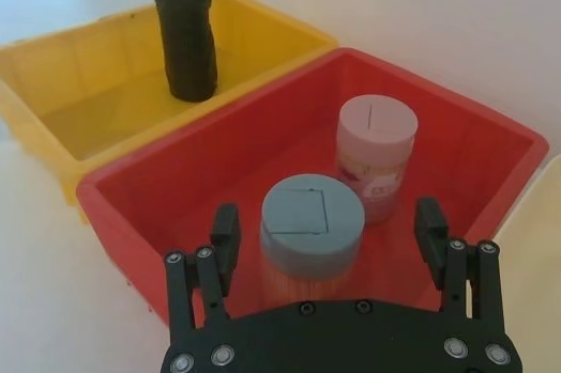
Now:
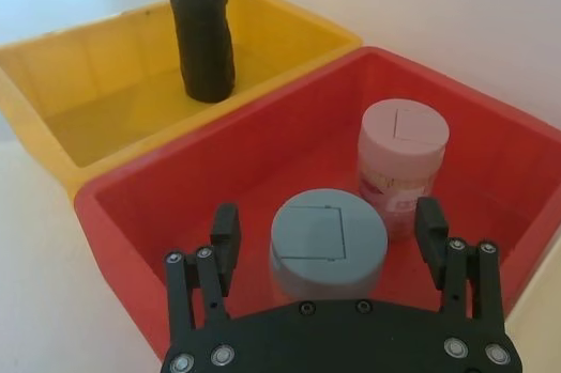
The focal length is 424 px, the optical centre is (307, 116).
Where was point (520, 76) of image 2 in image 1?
[482, 73]
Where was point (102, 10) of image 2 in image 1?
[82, 13]
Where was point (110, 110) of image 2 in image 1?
[97, 110]
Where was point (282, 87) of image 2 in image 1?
[264, 85]
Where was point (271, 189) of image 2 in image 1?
[255, 181]
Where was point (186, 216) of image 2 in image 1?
[177, 207]
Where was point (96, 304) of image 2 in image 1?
[95, 289]
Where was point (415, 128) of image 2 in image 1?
[387, 120]
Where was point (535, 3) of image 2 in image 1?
[493, 7]
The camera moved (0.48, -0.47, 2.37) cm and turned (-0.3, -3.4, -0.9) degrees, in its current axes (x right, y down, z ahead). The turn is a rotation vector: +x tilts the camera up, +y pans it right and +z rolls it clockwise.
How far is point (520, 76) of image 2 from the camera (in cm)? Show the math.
In image 1: (482, 73)
Lens distortion: small
Without the rotation = (482, 73) rotated by (0.3, 3.4, 0.9) degrees = (513, 73)
Parallax in x = 513 - 520 = -7 px, too small to triangulate
Depth ≈ 33.9 cm
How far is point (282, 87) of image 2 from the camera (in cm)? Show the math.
In image 1: (264, 85)
Lens distortion: small
Without the rotation = (264, 85) rotated by (0.3, 3.4, 0.9) degrees = (290, 82)
Parallax in x = 290 - 282 = 8 px, too small to triangulate
Depth ≈ 29.3 cm
